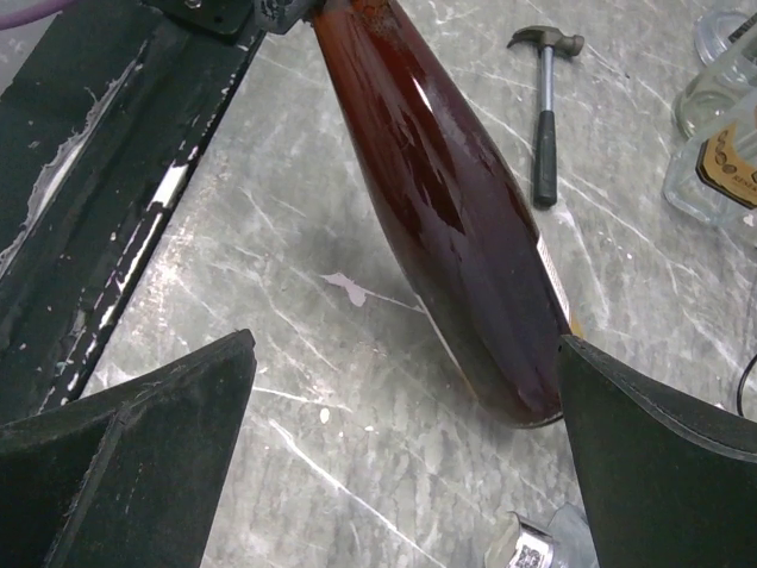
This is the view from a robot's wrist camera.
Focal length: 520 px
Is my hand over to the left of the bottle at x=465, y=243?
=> Yes
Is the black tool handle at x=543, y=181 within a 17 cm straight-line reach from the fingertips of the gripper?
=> No
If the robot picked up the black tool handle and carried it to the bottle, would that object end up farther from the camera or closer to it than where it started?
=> Closer
